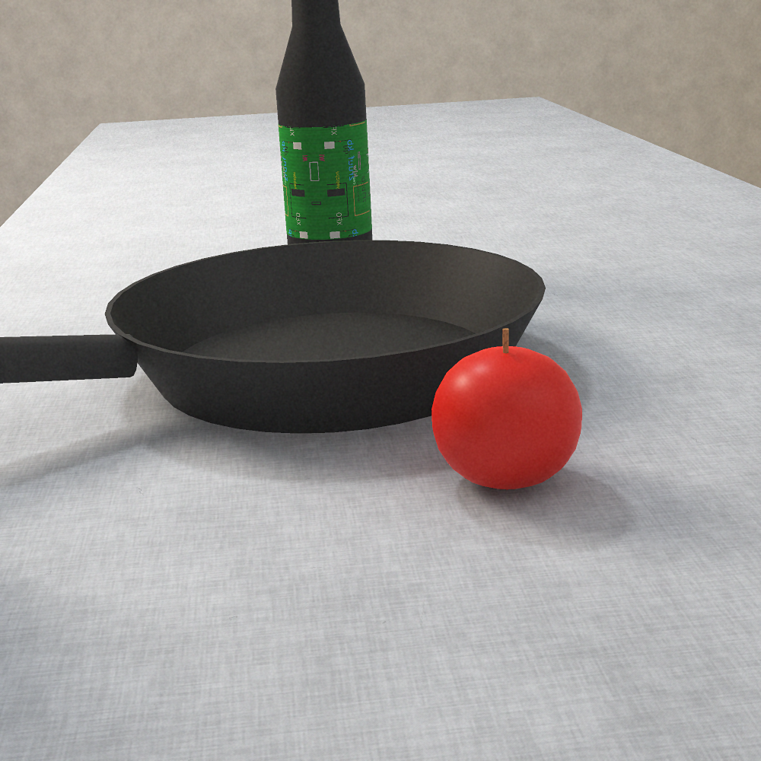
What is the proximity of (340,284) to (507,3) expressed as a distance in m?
2.53

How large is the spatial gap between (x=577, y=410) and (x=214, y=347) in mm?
274

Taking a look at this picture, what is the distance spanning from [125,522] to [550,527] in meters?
0.17

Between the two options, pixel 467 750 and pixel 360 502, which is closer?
pixel 467 750

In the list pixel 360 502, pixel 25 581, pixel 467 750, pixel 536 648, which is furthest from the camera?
pixel 360 502

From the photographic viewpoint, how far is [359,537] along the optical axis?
44.4 centimetres

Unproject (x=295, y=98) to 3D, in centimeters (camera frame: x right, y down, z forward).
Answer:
(-5.5, -18.4, 73.1)

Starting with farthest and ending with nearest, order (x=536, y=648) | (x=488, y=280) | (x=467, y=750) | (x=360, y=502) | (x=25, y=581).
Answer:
(x=488, y=280) → (x=360, y=502) → (x=25, y=581) → (x=536, y=648) → (x=467, y=750)

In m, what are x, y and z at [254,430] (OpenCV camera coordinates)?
(-0.062, 0.025, 0.552)

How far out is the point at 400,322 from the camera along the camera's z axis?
0.70 meters

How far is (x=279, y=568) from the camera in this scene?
423 millimetres

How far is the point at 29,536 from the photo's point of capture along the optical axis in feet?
1.50

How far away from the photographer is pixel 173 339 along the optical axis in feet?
2.16

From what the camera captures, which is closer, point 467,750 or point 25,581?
point 467,750

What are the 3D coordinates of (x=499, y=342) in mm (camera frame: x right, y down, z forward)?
(59, -19, 554)

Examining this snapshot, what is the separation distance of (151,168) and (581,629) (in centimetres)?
106.8

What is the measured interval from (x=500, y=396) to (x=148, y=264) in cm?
50.5

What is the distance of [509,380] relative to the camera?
0.45m

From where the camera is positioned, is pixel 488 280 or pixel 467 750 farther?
pixel 488 280

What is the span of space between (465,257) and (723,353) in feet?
0.55

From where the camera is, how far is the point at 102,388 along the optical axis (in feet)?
2.03

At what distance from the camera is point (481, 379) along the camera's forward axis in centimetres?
45.3

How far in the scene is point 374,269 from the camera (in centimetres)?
72.3
